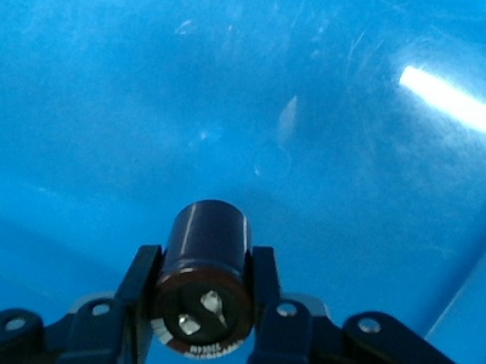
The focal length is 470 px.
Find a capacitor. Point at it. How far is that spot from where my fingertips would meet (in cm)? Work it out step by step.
Where the fingertips would meet: at (205, 291), depth ≈ 16.4 cm
Capacitor: at (204, 276), depth ≈ 12.8 cm
Ahead = object depth - fingertip depth = 12.8 - 16.4 = -3.6 cm
Right of the fingertips ≈ 0.2 cm
Down from the fingertips ≈ -1.8 cm
Total distance = √(ahead² + right² + down²) = √((-3.6)² + 0.2² + (-1.8)²) = 4.0 cm
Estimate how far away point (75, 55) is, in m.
0.195
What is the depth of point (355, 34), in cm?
19.8
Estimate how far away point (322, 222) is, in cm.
21.7
